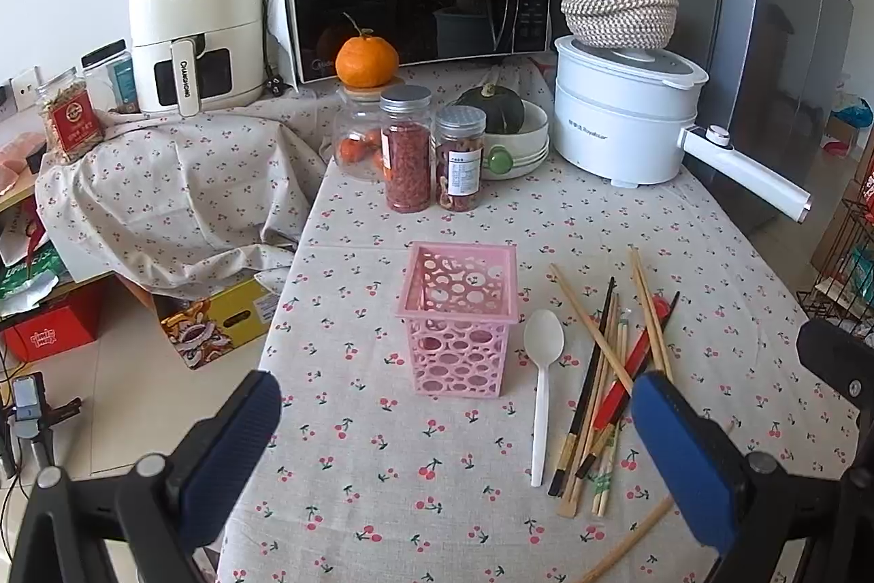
Prompt: Is the pink perforated utensil basket at <459, 297> narrow enough to go between the gripper's fingers at their full opening of 0.033 m?
Response: no

Prompt: With respect to the pink perforated utensil basket at <459, 297>, what is the relative position of the white spoon at <542, 327> along the camera's left/right, up/down and forward/back axes? Use metres.
Response: right 0.074 m, down 0.030 m, forward 0.020 m

